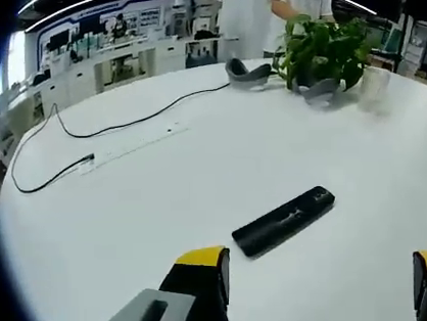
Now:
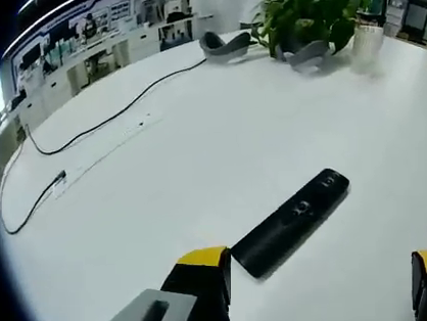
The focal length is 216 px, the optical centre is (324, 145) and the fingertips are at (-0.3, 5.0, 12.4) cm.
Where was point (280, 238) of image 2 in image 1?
[273, 231]
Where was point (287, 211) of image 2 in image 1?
[281, 212]
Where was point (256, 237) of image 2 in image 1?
[254, 226]
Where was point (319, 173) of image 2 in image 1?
[311, 188]
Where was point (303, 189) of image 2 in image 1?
[297, 199]
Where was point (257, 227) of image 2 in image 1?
[257, 220]
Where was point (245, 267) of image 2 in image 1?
[241, 247]
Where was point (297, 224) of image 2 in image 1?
[289, 222]
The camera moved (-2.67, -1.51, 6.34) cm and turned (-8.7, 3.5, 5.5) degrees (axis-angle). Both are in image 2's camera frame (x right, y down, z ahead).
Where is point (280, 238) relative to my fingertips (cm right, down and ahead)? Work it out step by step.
Match in image 1: (273, 231)
Lens distortion: large, but it has little effect on this depth
Without the rotation = (273, 231) rotated by (8.7, -3.5, -5.5) degrees = (268, 201)
Disparity in y = 201 - 238 = -37 px
Pixels from centre = 201 - 145 = 56 px
Depth = (focal length * move down - pixels from centre * move ahead) / disparity = (216 * (-1.51) - 56 * 6.34) / (-37) = (-326.16 - 355.04) / (-37) = -681.2 / (-37) = 18.4 cm
Right of the camera ~ -4.1 cm
Down from the camera ~ 8.6 cm
From the fingertips = (right, down, depth) - fingertips = (-4.1, 8.6, 18.4) - (-0.3, 5.0, 12.4) = (-3.8, 3.6, 6.0) cm
Between the fingers? no
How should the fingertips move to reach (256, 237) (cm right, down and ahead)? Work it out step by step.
Match in image 1: (254, 226)
Lens distortion: large, but it has little effect on this depth
Without the rotation = (254, 226) rotated by (8.7, -3.5, -5.5) degrees = (249, 198)
Disparity in y = 198 - 237 = -39 px
Pixels from centre = 198 - 145 = 53 px
Depth = (focal length * move down - pixels from centre * move ahead) / disparity = (216 * (-1.51) - 53 * 6.34) / (-39) = (-326.16 - 336.02) / (-39) = -662.18 / (-39) = 17.0 cm
Right of the camera ~ -5.9 cm
Down from the camera ~ 8.0 cm
From the fingertips = (right, down, depth) - fingertips = (-5.9, 8.0, 17.0) - (-0.3, 5.0, 12.4) = (-5.6, 3.0, 4.6) cm
Between the fingers? no
